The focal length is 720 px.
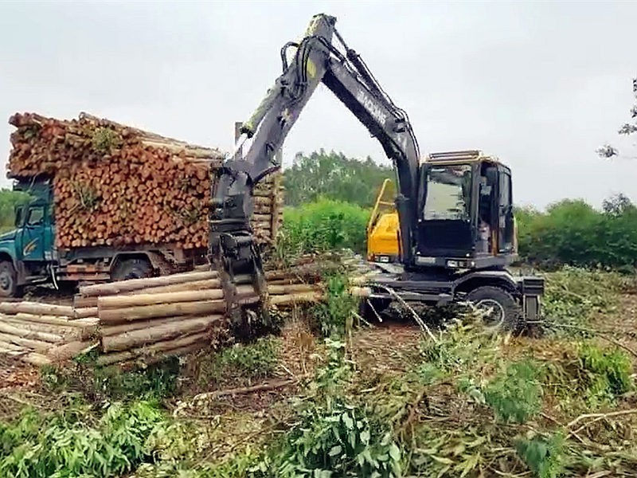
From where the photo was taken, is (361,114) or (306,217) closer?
(361,114)

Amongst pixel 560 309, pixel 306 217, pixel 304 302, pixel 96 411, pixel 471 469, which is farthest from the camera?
pixel 306 217

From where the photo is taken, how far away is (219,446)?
4668 millimetres

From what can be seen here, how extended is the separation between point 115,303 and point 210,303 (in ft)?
3.04

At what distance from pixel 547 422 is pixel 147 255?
854 cm

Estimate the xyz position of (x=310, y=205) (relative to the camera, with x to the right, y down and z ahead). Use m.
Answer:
(-0.24, -1.06, 22.78)

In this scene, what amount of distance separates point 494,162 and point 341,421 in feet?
20.0

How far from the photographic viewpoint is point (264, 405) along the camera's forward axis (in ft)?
19.2

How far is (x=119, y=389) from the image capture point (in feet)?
19.0

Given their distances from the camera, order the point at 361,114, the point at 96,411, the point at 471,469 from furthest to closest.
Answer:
the point at 361,114, the point at 96,411, the point at 471,469

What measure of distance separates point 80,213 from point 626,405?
9348 mm

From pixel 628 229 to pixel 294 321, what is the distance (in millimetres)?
14804

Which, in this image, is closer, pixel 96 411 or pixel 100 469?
pixel 100 469

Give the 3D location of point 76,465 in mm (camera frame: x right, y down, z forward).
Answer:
(-1522, 1426, 4559)

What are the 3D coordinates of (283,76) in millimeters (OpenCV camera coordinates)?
(-410, -1873, 8367)

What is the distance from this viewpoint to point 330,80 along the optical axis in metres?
9.23

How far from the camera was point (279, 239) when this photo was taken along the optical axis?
8.68m

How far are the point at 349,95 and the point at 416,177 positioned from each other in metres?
1.52

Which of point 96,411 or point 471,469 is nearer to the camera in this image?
point 471,469

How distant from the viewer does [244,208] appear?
23.8 feet

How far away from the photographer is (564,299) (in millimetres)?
13141

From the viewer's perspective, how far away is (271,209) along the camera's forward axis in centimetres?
1280

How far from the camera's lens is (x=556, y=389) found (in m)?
5.89
